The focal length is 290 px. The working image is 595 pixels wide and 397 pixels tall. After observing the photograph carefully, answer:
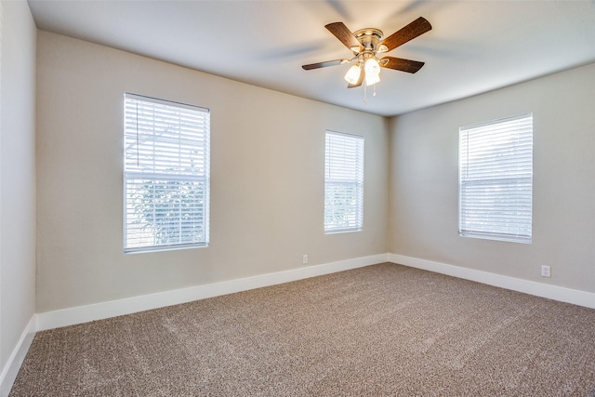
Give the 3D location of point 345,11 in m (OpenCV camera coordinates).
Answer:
(0.36, -1.40, 2.20)

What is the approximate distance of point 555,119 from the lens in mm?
3318

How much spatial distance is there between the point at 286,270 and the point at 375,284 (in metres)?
1.18

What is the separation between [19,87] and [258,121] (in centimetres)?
223

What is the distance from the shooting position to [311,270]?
167 inches

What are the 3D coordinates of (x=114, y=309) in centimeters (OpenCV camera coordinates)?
(-174, 105, 280)

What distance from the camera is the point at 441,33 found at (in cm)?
249

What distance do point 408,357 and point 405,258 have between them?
3025 mm

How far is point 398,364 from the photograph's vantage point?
2014mm

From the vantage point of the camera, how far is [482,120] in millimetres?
3932

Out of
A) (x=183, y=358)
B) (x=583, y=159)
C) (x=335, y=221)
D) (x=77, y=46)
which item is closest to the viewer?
(x=183, y=358)

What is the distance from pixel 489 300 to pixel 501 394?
5.95 ft

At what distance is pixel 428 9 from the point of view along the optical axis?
217 cm

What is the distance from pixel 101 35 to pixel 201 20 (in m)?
0.97

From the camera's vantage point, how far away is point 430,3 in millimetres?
2107

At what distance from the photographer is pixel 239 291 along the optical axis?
11.6ft

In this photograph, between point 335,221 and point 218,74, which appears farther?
point 335,221

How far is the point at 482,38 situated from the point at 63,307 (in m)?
4.36

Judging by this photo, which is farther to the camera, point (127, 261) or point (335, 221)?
point (335, 221)

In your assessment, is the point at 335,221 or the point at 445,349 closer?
the point at 445,349

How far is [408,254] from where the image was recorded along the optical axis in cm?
493

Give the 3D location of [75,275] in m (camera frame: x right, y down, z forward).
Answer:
(-2.00, 0.69, 2.64)

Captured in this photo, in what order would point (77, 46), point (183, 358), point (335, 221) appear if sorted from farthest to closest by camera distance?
point (335, 221)
point (77, 46)
point (183, 358)
